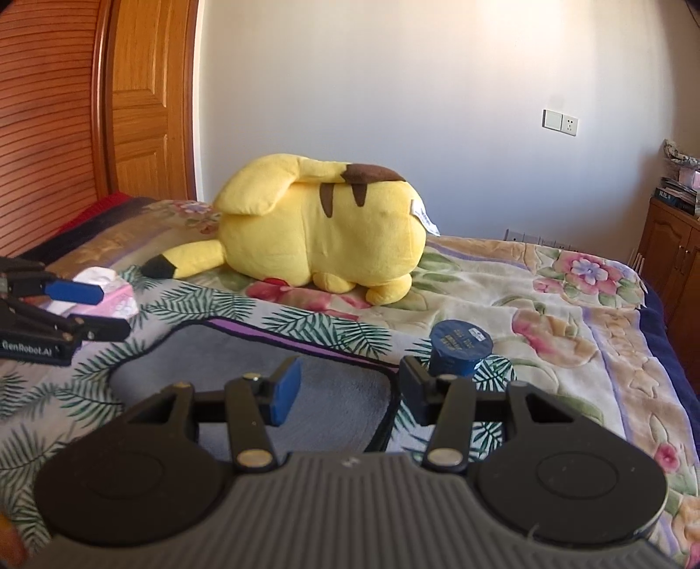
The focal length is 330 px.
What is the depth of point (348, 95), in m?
1.32
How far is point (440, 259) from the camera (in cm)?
67.6
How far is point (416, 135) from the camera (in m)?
1.33
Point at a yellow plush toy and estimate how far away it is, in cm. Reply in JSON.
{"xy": [300, 220], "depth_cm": 53.2}
